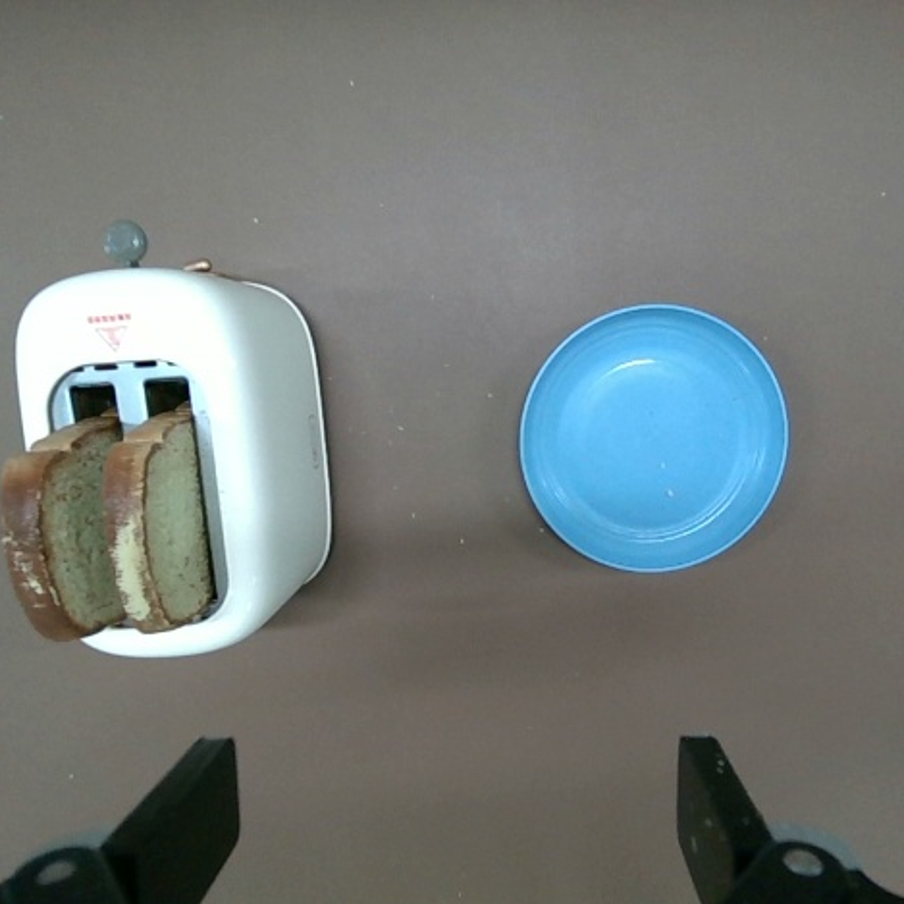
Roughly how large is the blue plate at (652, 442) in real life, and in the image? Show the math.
True size ≈ 19.8 cm
Edge pixels: (654, 305), (654, 571)
Size in the image = 571 - 305 = 266 px
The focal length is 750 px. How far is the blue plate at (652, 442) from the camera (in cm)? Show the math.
Depth = focal length · true size / size in the image = 750 · 19.8 / 266 = 55.8 cm
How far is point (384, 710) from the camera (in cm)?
60.1
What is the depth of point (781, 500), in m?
0.578
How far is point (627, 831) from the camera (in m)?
0.616
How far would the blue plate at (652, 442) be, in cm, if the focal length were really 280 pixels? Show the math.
Depth = focal length · true size / size in the image = 280 · 19.8 / 266 = 20.8 cm
